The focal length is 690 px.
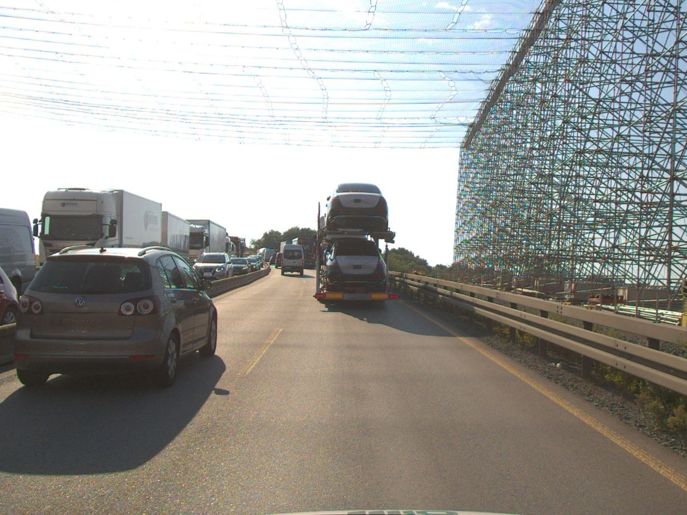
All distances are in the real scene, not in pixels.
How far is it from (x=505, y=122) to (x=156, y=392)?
48.0m

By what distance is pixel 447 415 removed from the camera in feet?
22.6

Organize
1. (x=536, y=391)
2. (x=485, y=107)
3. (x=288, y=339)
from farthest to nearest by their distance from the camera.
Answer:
(x=485, y=107), (x=288, y=339), (x=536, y=391)

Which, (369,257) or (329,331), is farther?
(369,257)

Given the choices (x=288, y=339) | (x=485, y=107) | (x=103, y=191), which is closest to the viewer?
(x=288, y=339)

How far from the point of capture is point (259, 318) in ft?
57.7

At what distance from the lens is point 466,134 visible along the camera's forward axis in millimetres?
78332

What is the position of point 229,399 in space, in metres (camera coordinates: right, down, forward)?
(-1.22, 1.45, 7.47)

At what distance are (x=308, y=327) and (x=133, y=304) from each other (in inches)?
332

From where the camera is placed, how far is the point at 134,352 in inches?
277

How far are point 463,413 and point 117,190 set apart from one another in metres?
23.9

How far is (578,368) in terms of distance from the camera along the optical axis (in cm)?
981

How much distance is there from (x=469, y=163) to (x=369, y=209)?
187 ft

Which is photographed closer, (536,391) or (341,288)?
(536,391)

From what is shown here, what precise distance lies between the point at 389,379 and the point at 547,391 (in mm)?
1978

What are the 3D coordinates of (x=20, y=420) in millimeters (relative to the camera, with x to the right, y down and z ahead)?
(-2958, 1426, 6464)

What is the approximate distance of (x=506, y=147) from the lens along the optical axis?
51.7 meters

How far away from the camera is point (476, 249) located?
63904mm

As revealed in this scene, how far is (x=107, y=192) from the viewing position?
27002 mm

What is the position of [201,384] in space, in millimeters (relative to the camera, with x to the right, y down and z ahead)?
(-1697, 1448, 8371)

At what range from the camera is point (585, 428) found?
6323mm

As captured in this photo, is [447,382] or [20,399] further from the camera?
[447,382]

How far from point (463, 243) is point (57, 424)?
2757 inches
